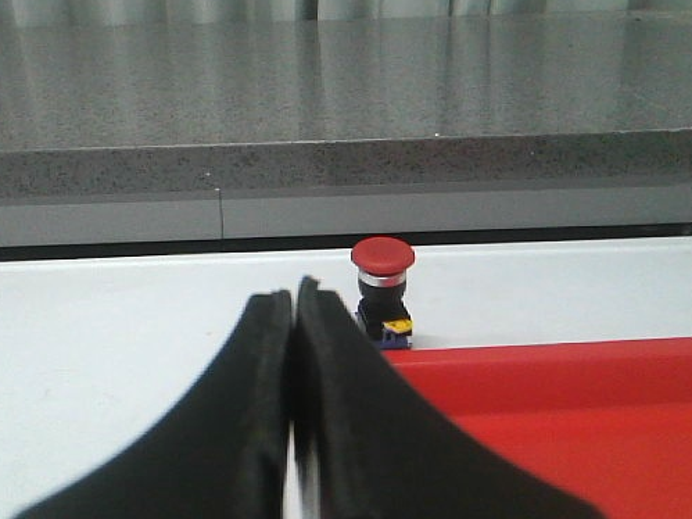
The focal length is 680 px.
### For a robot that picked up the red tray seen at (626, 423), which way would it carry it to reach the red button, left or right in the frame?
left

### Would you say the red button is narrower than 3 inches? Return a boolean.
true

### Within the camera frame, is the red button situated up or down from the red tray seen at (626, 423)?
up

